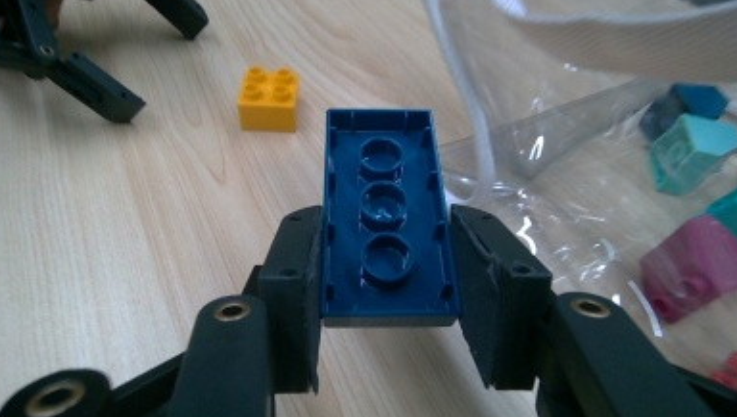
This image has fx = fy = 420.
Operator: Any idea how far the dark blue brick @ (382,225) is from point (4,273)?
Robot: 17.6 cm
Operator: Any idea how far point (655,323) is from point (555,266)?
Robot: 4.6 cm
Operator: Any idea how far point (142,346) is from point (478,152)?
Robot: 15.5 cm
Operator: Any idea how far point (511,212) is from point (636,114)?
Robot: 14.1 cm
Operator: please estimate depth for point (655,323)
Robot: 18.7 cm
